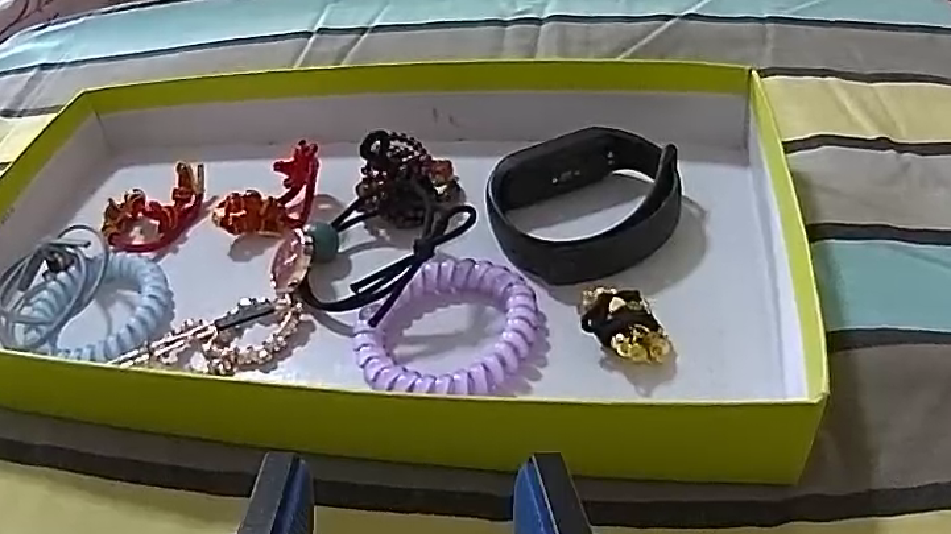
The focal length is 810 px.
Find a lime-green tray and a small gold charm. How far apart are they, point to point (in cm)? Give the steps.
Lime-green tray: at (362, 427), depth ≈ 19.7 cm
Small gold charm: at (625, 331), depth ≈ 21.5 cm
Offset across the image ≈ 7.4 cm
Depth offset = 21.5 − 19.7 = 1.8 cm
Distance = √(offset across the image² + depth offset²) = √(7.4² + 1.8²) = 7.6 cm
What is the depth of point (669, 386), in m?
0.21
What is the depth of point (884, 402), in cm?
19.1
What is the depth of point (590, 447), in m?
0.18
